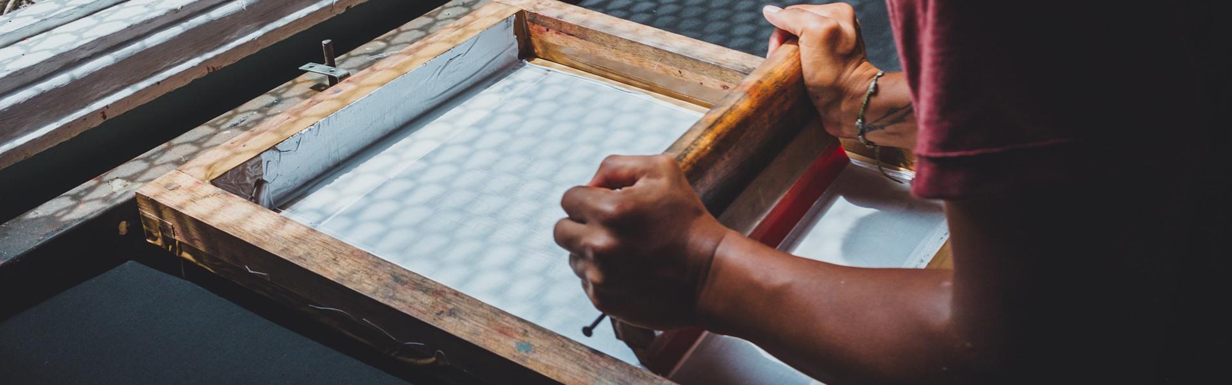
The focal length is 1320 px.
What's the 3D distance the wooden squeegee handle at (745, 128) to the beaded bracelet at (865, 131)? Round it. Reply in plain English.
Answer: distance from the wooden squeegee handle at (745, 128) to the beaded bracelet at (865, 131) is roughly 8 centimetres
